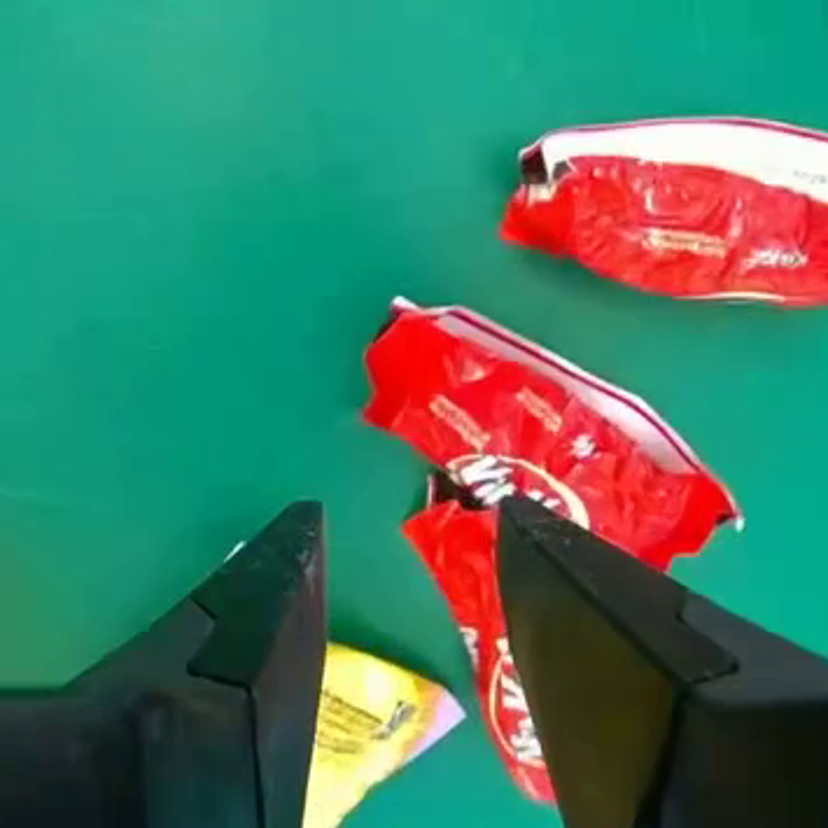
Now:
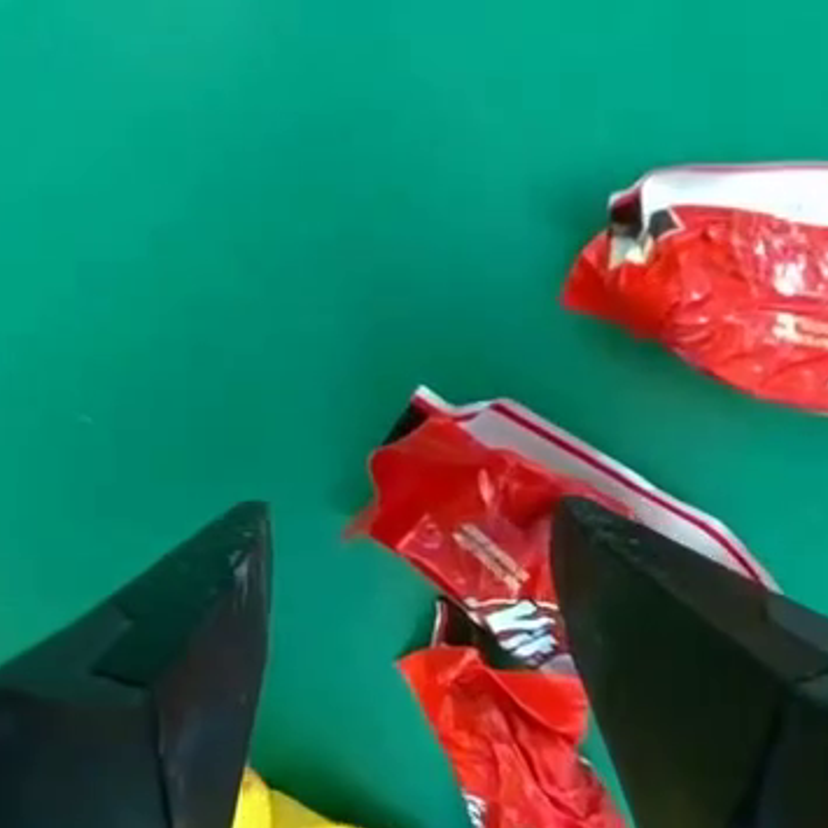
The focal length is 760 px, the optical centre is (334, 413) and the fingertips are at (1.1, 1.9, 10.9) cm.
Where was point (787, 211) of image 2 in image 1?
[652, 155]
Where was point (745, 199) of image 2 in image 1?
[620, 148]
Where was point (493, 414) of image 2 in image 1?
[451, 318]
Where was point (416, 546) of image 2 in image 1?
[405, 423]
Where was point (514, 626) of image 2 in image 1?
[482, 477]
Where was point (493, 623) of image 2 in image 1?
[466, 477]
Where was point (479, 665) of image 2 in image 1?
[460, 512]
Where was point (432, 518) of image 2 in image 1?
[414, 398]
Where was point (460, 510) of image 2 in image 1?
[433, 386]
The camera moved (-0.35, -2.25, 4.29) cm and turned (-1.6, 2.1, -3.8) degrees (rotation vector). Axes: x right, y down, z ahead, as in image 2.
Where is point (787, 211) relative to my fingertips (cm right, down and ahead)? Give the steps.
In image 1: (652, 155)
Lens distortion: small
Corrected for the turn = (652, 155) rotated by (1.6, -2.1, 3.8) degrees = (639, 156)
Disparity in x = 639 − 787 = -148 px
Pixels from centre = 639 − 334 = 305 px
Depth = (focal length × move right − pixels from centre × move ahead) / disparity = (760 × (-0.35) − 305 × 4.29) / (-148) = (-266 − 1308.45) / (-148) = -1574.45 / (-148) = 10.6 cm
Right of the camera = (x − centre x) × depth / focal length = (787 − 334) × 10.6 / 760 = 6.3 cm
Down from the camera = (y − centre y) × depth / focal length = (211 − 413) × 10.6 / 760 = -2.8 cm
Offset = (right, down, depth) − fingertips = (6.3, -2.8, 10.6) − (1.1, 1.9, 10.9) = (5.2, -4.7, -0.3) cm
Between the fingers? no
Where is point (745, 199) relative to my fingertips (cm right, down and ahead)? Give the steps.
In image 1: (620, 148)
Lens distortion: small
Corrected for the turn = (620, 148) rotated by (1.6, -2.1, 3.8) degrees = (609, 146)
Disparity in x = 609 − 745 = -136 px
Pixels from centre = 609 − 334 = 275 px
Depth = (focal length × move right − pixels from centre × move ahead) / disparity = (760 × (-0.35) − 275 × 4.29) / (-136) = (-266 − 1179.75) / (-136) = -1445.75 / (-136) = 10.6 cm
Right of the camera = (x − centre x) × depth / focal length = (745 − 334) × 10.6 / 760 = 5.7 cm
Down from the camera = (y − centre y) × depth / focal length = (199 − 413) × 10.6 / 760 = -3.0 cm
Offset = (right, down, depth) − fingertips = (5.7, -3.0, 10.6) − (1.1, 1.9, 10.9) = (4.6, -4.9, -0.3) cm
Between the fingers? no
